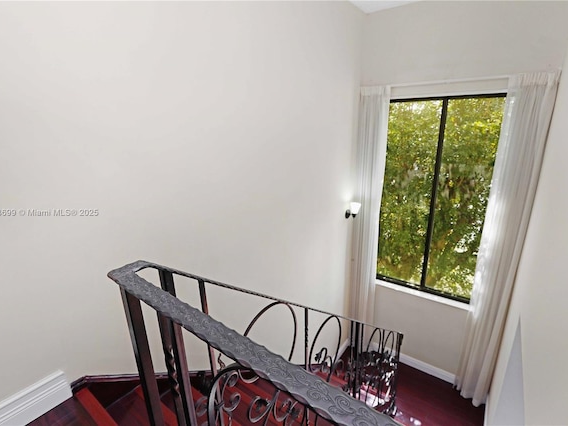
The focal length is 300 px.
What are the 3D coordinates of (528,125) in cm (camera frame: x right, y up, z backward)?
(240, 86, -291)

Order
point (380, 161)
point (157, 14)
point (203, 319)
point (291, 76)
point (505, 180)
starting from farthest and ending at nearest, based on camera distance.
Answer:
point (380, 161) > point (505, 180) > point (291, 76) > point (157, 14) > point (203, 319)

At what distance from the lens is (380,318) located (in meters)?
4.50

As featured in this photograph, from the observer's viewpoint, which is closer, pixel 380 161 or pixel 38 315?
pixel 38 315

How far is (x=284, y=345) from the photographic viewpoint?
3211mm

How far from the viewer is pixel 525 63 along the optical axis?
2.89 m

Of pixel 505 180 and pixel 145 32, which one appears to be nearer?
pixel 145 32

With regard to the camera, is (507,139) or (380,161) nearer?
(507,139)

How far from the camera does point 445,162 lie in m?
3.67

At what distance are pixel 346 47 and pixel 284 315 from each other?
3053mm

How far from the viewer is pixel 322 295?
3824 mm

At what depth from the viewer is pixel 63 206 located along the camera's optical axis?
1446mm

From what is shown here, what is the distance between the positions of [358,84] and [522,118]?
1.81 meters

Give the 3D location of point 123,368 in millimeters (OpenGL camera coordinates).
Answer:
(-950, -923, -1808)

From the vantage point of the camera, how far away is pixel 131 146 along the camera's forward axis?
1640 mm

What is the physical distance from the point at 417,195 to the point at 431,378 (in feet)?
8.52

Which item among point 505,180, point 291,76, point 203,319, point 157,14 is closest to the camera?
point 203,319

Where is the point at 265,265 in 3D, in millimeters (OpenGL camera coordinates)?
(-164, -472, -2713)

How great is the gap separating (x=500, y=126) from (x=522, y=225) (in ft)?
3.63

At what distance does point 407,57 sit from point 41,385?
426 cm

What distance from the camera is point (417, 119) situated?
3.76 meters

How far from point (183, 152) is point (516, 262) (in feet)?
11.3

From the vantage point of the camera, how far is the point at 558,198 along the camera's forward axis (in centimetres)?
197
